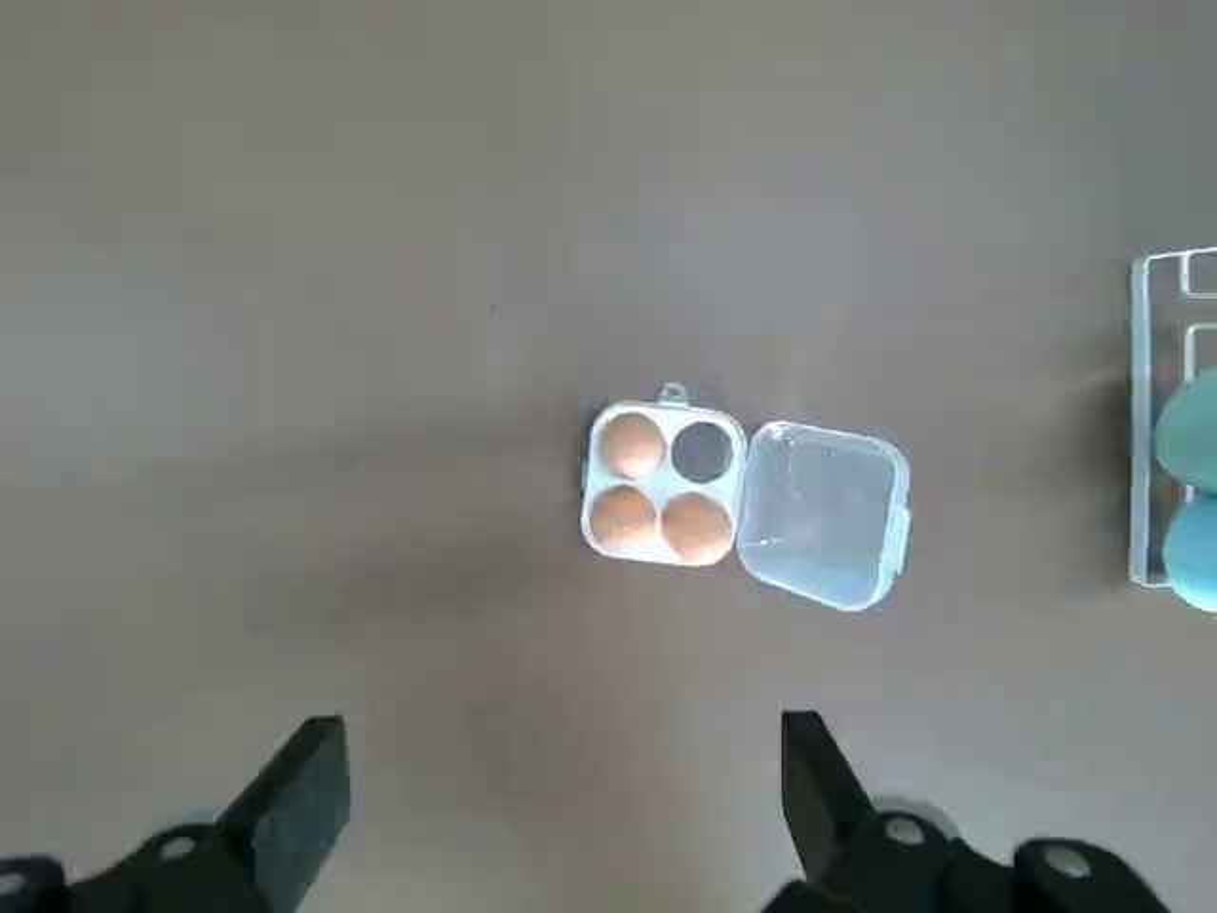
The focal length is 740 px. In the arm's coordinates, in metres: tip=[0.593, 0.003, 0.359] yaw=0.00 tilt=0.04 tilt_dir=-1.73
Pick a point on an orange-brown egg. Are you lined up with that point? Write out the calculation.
Orange-brown egg: pixel (622, 512)
Where the gripper would land: (602, 470)
Offset right in the picture ≈ 0.012 m
Offset up in the picture ≈ -0.026 m
Picture right, in the arm's axes = (cos(yaw), sin(yaw)) = (cos(0.00), sin(0.00)) = (1.000, 0.000)
Picture up, in the arm's axes = (-sin(yaw), cos(yaw)) = (0.000, 1.000)
Move = offset right · picture right + offset up · picture up = 0.012 · (1.000, 0.000) + (-0.026) · (0.000, 1.000) = (0.012, -0.026) m
New position = tip + move = (0.593, 0.003) + (0.012, -0.026) = (0.605, -0.023) m
Length of the move = √(0.012² + (-0.026)²) = 0.029 m
Lined up (within 0.02 m)? 0.029 ≥ 0.02, so no
